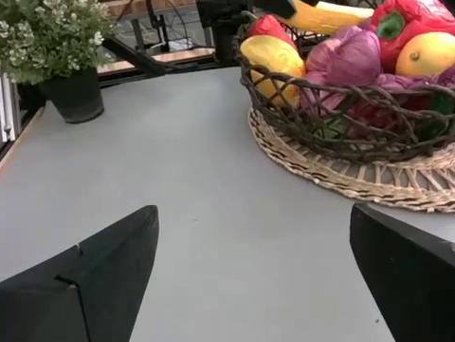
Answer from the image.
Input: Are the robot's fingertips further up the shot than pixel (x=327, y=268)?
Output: yes
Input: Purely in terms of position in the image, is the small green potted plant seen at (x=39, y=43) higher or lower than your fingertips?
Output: higher
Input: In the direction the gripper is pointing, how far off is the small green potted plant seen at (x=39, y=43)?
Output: 29.5 cm
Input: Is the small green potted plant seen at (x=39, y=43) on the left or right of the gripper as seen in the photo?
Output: left
